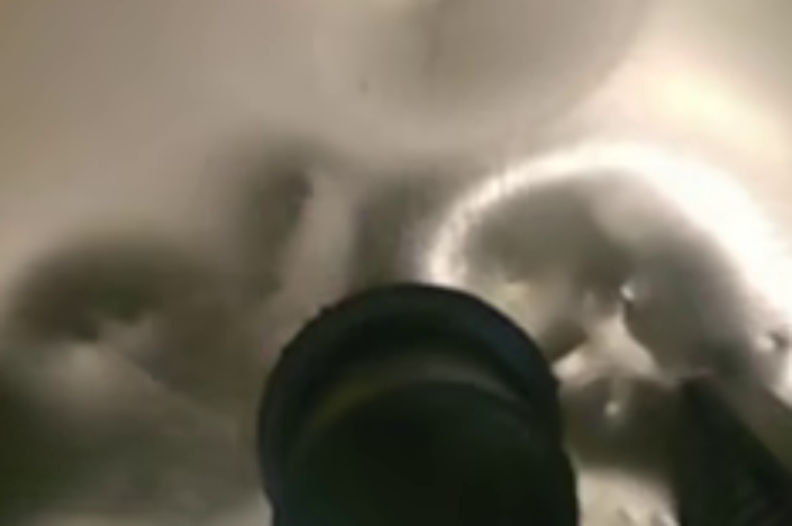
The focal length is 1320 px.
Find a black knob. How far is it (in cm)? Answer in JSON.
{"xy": [419, 473], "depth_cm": 10.7}
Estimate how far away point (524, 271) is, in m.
0.136
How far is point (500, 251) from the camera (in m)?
0.136
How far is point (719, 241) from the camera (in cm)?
13.5
